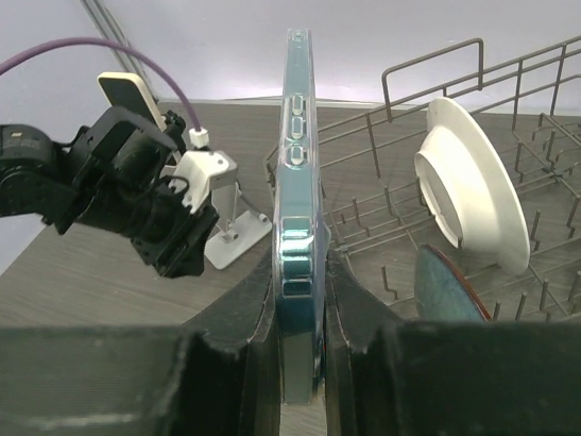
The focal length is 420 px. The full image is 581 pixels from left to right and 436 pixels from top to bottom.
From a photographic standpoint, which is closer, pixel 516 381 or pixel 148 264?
pixel 516 381

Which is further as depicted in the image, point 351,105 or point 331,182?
point 351,105

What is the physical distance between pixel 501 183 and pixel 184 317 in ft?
1.489

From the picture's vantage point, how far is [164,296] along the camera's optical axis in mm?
641

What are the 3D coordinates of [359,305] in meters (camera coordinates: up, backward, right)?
(-0.019, -0.090, 0.015)

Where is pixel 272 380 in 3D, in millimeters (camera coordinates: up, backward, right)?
(-35, -91, -4)

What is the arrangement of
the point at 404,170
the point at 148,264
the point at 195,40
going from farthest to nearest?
the point at 195,40
the point at 404,170
the point at 148,264

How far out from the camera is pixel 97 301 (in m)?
0.671

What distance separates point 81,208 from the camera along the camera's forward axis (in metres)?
0.399

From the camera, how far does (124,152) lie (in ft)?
1.309

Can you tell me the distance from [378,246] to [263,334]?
0.528m

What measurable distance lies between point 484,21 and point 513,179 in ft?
0.849

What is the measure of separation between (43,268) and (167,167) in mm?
411

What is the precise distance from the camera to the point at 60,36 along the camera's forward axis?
87.2 cm

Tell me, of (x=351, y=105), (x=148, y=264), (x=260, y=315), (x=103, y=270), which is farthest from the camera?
(x=351, y=105)

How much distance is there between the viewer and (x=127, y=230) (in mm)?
447

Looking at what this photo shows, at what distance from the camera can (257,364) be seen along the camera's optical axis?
68mm

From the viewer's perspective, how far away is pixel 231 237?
2.180ft

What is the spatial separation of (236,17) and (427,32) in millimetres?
373

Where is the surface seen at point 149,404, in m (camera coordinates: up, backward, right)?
(-0.015, -0.034, -0.011)

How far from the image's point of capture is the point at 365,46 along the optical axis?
749 mm

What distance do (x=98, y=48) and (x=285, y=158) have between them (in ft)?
3.338

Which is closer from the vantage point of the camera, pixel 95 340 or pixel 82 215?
pixel 95 340
